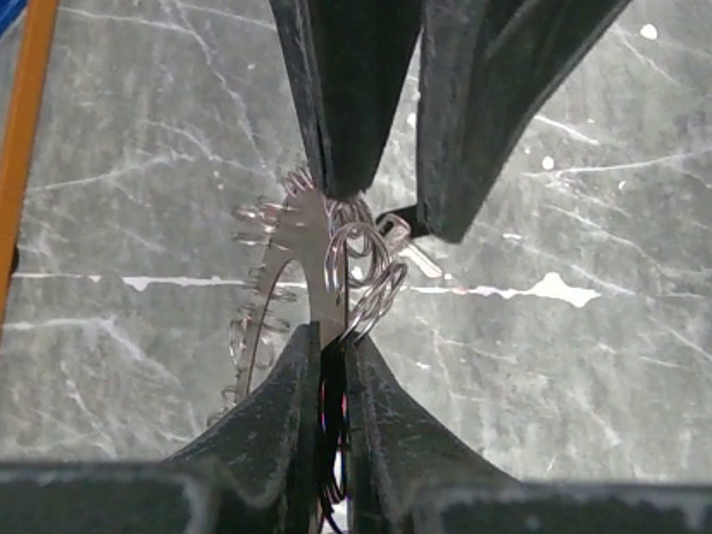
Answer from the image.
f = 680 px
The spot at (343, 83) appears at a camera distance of 13.4 cm.
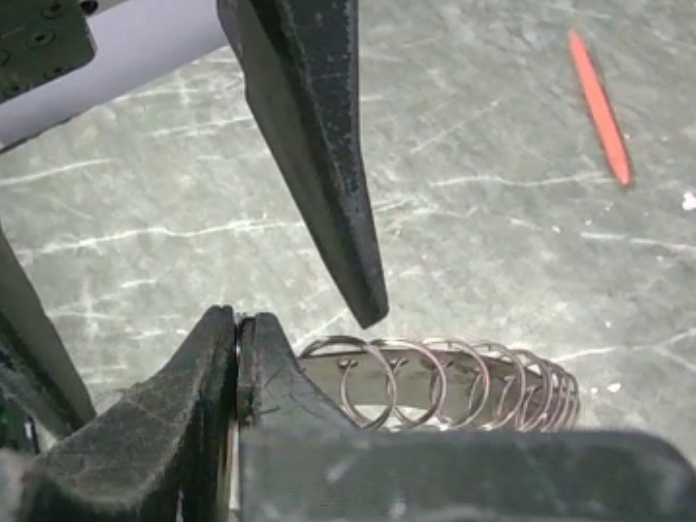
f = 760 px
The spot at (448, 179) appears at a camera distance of 53.4 cm.
